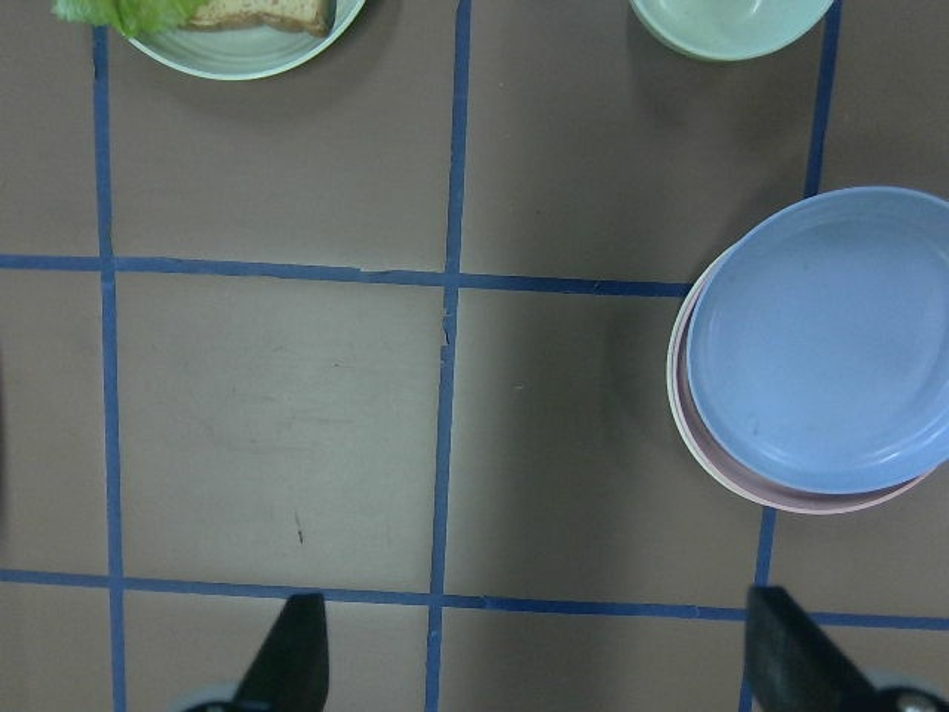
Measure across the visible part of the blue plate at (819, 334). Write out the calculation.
Real size: about 20.2 cm
Edges: (817, 196), (817, 491)
Apparent size = 491 - 196 = 295 px
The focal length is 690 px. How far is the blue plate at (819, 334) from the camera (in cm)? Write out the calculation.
Depth = focal length * real size / apparent size = 690 * 20.2 / 295 = 47.2 cm
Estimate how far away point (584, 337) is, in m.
0.485
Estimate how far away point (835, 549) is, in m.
0.508
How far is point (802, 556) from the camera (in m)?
0.509
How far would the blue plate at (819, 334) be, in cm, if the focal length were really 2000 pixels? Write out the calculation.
Depth = focal length * real size / apparent size = 2000 * 20.2 / 295 = 136.9 cm
